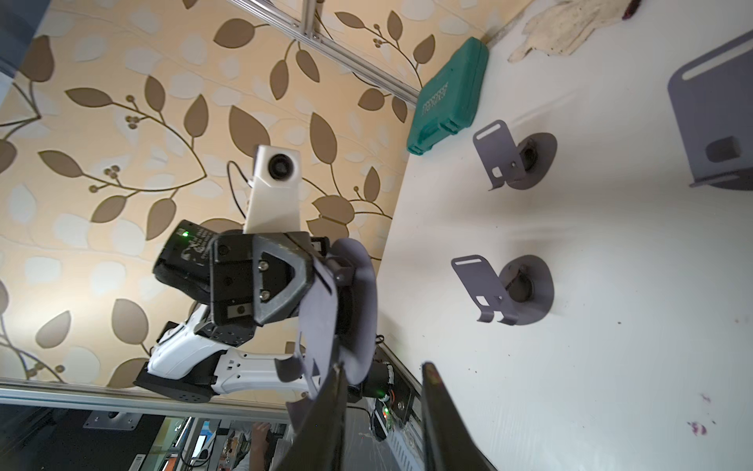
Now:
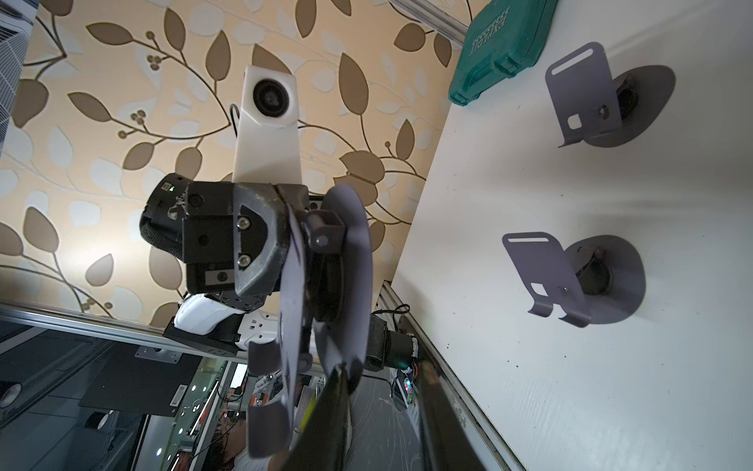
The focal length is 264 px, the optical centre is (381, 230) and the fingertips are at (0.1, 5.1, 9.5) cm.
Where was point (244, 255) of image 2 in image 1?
[265, 291]
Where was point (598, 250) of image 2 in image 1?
[522, 267]
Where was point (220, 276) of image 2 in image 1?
[239, 309]
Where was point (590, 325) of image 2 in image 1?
[520, 324]
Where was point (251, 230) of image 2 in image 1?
[270, 271]
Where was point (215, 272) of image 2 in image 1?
[235, 307]
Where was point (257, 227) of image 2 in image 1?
[275, 268]
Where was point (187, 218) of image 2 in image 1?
[215, 264]
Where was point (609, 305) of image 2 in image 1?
[533, 308]
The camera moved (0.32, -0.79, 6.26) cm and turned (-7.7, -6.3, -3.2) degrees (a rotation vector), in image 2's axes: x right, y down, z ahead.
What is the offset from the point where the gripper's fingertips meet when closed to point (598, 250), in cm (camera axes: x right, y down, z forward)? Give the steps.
Same point in image 1: (522, 267)
Lens distortion: small
With the camera's turn undone = (522, 267) rotated by (7.7, 6.3, 3.2) degrees = (558, 242)
Parallax in x = 558 - 598 = -40 px
Pixels from centre = 558 - 381 = 177 px
Depth = (focal length · move right - pixels from centre · move ahead) / parallax = (264 · 0.32 - 177 · 6.26) / (-40) = (84.48 - 1108.02) / (-40) = -1023.54 / (-40) = 25.6 cm
Right of the camera ≈ 20.9 cm
Down from the camera ≈ 1.8 cm
Offset = (right, down, depth) - fingertips = (20.9, 1.8, 25.6) - (0.1, 5.1, 9.5) = (20.8, -3.3, 16.1) cm
If I closed now, would that point be between the fingertips? no
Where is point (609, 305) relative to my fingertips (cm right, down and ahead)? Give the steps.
Same point in image 1: (533, 308)
Lens distortion: small
With the camera's turn undone = (533, 308) rotated by (7.7, 6.3, 3.2) degrees = (564, 284)
Parallax in x = 564 - 609 = -45 px
Pixels from centre = 564 - 381 = 183 px
Depth = (focal length · move right - pixels from centre · move ahead) / parallax = (264 · 0.32 - 183 · 6.26) / (-45) = (84.48 - 1145.58) / (-45) = -1061.1 / (-45) = 23.6 cm
Right of the camera ≈ 20.3 cm
Down from the camera ≈ 6.2 cm
Offset = (right, down, depth) - fingertips = (20.3, 6.2, 23.6) - (0.1, 5.1, 9.5) = (20.2, 1.1, 14.1) cm
If I closed now, would that point be between the fingertips? no
